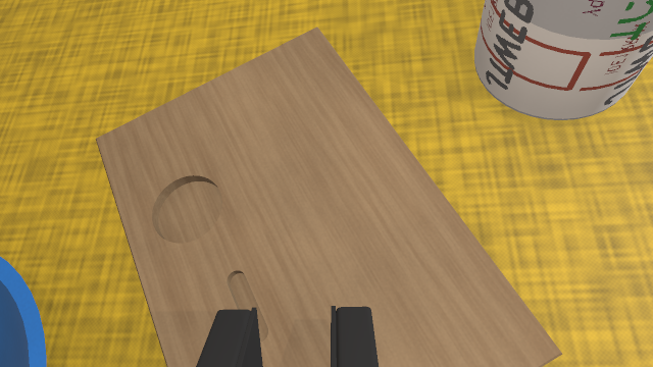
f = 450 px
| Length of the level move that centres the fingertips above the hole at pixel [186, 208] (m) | 0.06 |
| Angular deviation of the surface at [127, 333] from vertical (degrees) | 90 |
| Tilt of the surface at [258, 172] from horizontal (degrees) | 0 |
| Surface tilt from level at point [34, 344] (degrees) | 1 |
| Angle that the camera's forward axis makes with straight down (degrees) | 28 |
